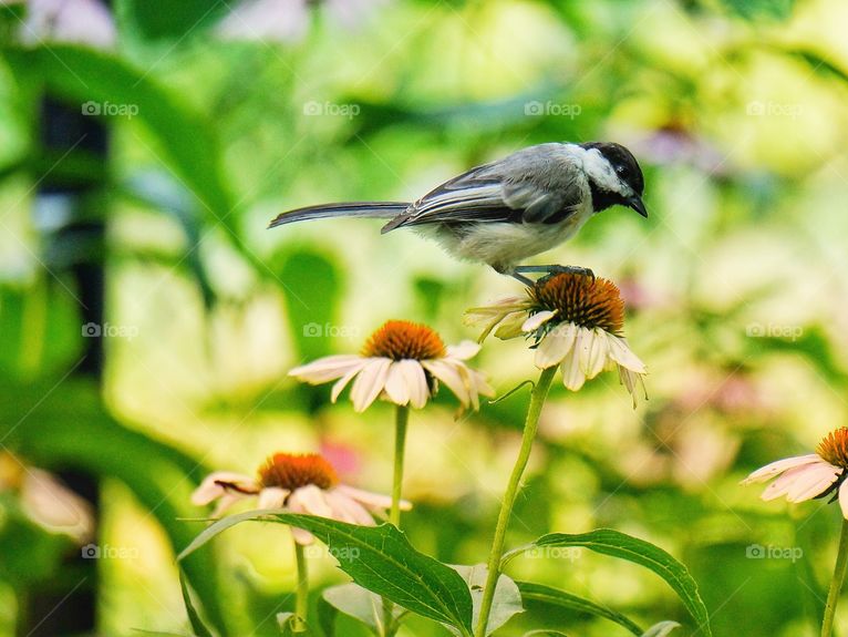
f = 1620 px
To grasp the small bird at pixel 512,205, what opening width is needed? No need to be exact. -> 5 cm
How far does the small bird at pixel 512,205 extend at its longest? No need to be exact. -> 14 cm
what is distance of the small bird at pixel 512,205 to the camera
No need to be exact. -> 61 cm
